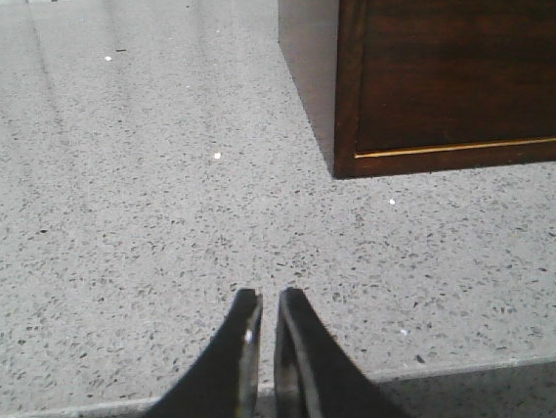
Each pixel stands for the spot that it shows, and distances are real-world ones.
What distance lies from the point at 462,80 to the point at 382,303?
4.77 inches

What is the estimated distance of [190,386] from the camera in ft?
0.24

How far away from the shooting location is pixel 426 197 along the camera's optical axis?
242 mm

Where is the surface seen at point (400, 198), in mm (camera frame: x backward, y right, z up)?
(-243, 61, 5)

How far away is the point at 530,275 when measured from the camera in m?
0.20

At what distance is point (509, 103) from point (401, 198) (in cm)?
7.4

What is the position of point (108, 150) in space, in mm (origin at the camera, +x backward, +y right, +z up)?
(-291, -103, 36)

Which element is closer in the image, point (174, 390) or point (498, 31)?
point (174, 390)

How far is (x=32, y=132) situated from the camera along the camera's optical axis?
12.31 inches

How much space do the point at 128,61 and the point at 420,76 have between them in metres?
0.29

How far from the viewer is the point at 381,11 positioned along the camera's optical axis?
0.696ft

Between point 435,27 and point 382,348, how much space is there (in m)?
0.14

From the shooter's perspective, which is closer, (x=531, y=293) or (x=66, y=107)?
(x=531, y=293)

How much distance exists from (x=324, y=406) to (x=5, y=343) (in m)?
0.15

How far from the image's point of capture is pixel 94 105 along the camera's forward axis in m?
0.35

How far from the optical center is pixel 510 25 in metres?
0.22

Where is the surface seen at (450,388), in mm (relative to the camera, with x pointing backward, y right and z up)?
(-166, 58, -59)

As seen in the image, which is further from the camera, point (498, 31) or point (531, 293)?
point (498, 31)

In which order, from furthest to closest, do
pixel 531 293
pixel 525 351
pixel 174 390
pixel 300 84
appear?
pixel 300 84, pixel 531 293, pixel 525 351, pixel 174 390

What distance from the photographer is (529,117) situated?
253 mm

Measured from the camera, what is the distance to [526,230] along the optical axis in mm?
220

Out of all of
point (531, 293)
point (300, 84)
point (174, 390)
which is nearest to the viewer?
point (174, 390)

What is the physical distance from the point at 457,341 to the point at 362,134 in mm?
113
